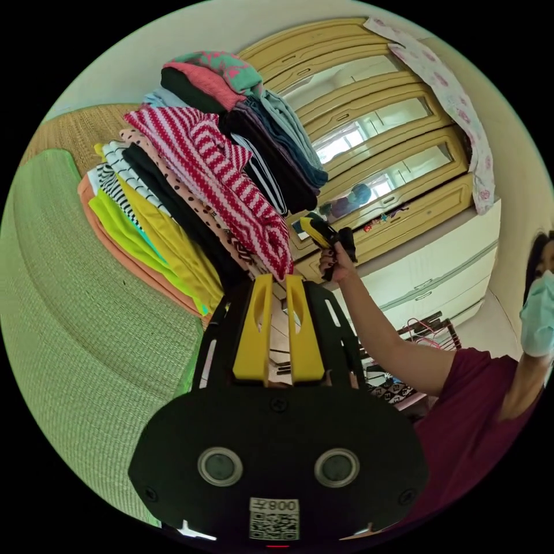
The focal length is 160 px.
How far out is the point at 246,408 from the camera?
0.045 m

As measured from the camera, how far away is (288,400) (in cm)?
4.8

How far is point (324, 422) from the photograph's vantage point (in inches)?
1.60

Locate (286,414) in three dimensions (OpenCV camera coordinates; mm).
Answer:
(3, 44, 44)

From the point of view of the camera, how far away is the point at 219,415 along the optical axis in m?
0.042

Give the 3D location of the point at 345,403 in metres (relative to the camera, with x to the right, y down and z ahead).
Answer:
(0.024, 0.042, 0.045)

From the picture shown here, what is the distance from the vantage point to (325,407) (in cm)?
4.5

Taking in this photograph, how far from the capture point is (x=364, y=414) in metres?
0.041

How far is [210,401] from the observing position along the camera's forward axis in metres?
0.046

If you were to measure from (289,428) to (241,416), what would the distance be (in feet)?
0.053

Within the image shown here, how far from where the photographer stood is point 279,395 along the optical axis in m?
0.050

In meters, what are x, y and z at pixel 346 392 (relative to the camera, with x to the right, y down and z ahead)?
(0.025, 0.040, 0.049)

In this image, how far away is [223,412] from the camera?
43mm
